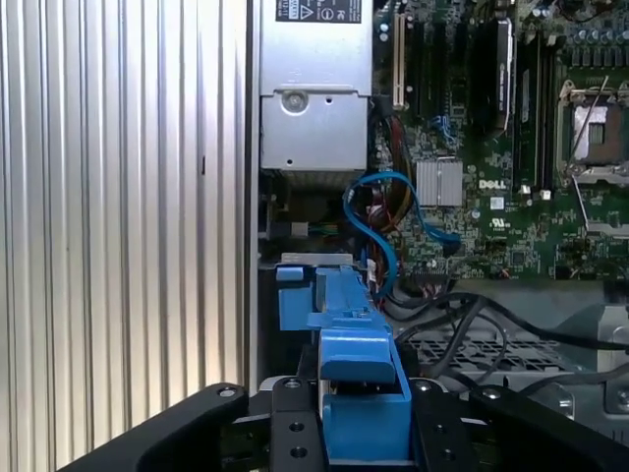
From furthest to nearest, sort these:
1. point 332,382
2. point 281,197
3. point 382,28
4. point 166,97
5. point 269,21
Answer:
point 166,97, point 382,28, point 281,197, point 269,21, point 332,382

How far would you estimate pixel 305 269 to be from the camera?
24.5 cm

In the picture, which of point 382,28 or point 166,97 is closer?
point 382,28

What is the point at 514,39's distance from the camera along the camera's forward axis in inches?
12.04

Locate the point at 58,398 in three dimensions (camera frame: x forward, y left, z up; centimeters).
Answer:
(39.6, 26.3, -16.2)

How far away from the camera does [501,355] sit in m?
0.307

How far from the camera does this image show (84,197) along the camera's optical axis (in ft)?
1.299

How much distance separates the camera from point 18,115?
39.2 cm

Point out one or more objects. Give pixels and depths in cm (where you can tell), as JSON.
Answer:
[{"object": "loose blue wire", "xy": [391, 176]}, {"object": "blue carrier", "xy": [358, 388], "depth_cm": 10.4}]

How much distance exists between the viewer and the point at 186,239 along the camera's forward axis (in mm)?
397

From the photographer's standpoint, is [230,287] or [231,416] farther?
[230,287]

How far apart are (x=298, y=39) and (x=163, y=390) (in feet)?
1.158

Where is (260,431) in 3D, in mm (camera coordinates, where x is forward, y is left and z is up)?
(99, 14, -49)

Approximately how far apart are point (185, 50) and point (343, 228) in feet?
0.814

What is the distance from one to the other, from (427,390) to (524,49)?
37.8 cm

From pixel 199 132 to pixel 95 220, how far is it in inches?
5.44

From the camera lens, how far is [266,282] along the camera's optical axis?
9.93 inches

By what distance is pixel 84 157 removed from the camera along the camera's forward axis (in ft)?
1.293
